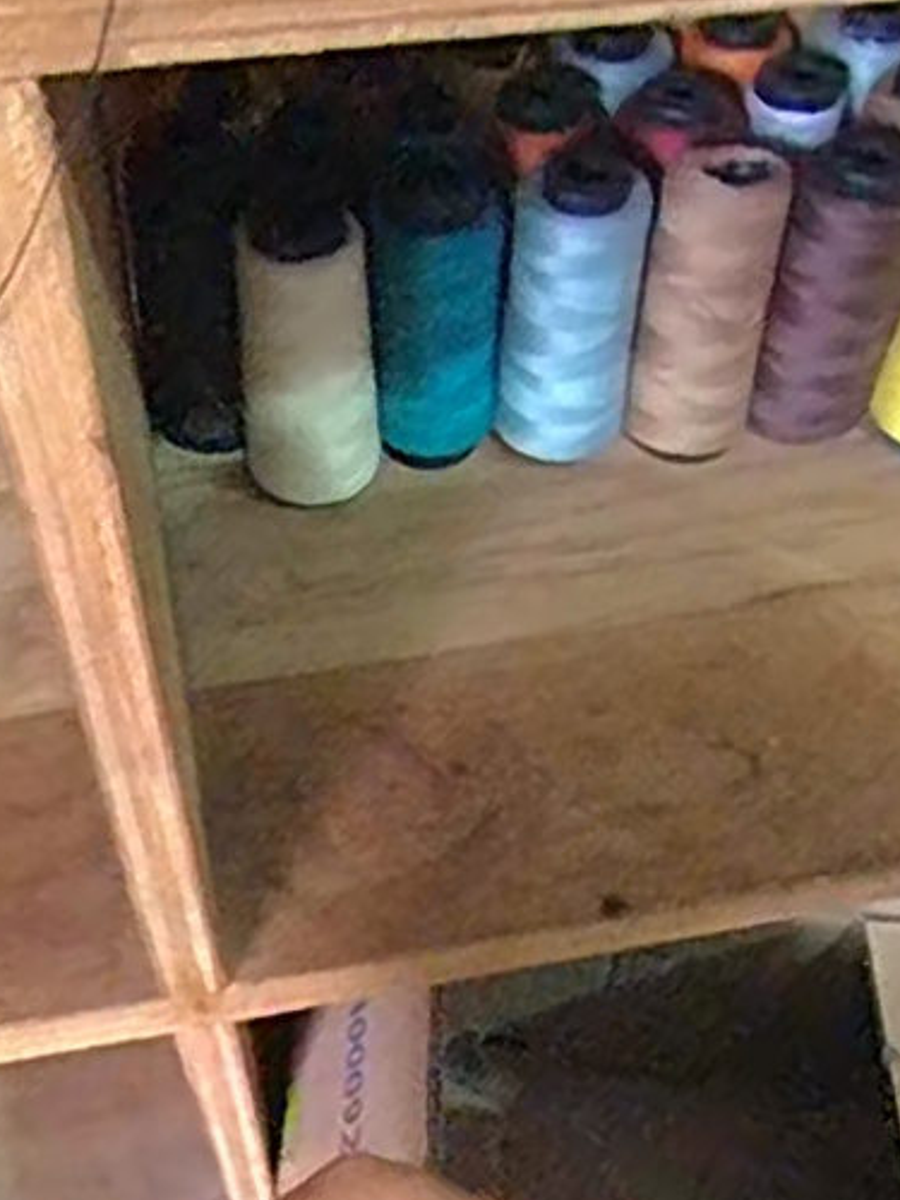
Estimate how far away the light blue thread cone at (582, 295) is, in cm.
48.3
